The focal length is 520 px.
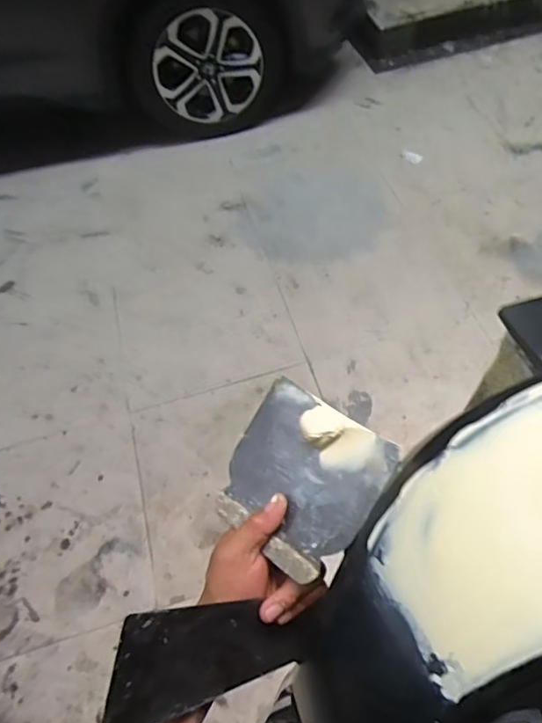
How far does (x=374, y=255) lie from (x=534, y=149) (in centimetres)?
93.0

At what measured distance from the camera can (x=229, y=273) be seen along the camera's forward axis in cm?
193.7

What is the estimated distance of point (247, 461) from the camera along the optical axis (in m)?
0.41

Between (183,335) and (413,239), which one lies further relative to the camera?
(413,239)

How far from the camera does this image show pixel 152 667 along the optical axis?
0.32 metres

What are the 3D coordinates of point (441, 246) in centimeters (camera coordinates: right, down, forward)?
(64.7, -43.5, 194.3)

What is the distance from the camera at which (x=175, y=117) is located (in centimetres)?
227.8

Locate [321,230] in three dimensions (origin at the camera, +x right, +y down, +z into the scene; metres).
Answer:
(0.201, -0.525, 2.062)

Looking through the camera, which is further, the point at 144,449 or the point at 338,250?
the point at 338,250

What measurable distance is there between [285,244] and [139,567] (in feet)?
4.10

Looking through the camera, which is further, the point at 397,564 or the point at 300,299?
the point at 300,299

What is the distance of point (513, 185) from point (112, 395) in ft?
5.78

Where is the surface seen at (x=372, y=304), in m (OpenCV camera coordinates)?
(0.363, -0.204, 1.848)

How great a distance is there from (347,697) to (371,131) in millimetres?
2336

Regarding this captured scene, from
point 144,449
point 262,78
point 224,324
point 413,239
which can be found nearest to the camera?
point 144,449

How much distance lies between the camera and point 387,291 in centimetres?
187.3

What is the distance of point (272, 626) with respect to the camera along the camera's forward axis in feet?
1.25

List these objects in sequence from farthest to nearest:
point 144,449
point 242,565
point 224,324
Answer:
point 224,324 > point 144,449 > point 242,565

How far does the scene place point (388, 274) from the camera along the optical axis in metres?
1.92

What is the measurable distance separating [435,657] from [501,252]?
187.4 cm

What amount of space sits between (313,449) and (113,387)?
1391 millimetres

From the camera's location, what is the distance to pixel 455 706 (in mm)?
273

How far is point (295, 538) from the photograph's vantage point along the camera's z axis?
0.37 m
